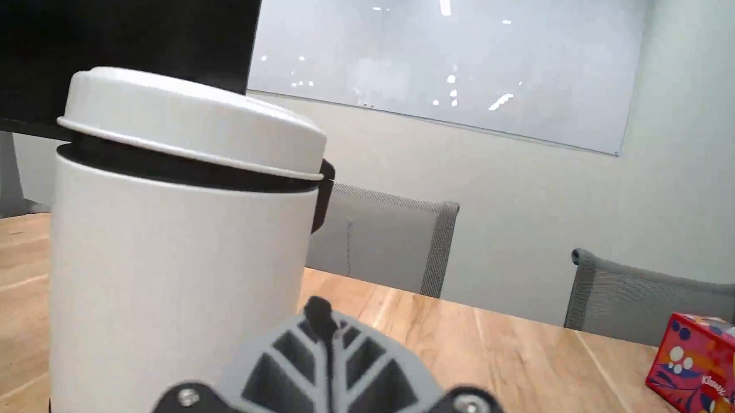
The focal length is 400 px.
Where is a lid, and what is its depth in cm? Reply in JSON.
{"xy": [150, 111], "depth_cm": 18.0}
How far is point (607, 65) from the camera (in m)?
2.04
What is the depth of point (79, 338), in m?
0.20
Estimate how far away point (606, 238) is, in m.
2.11
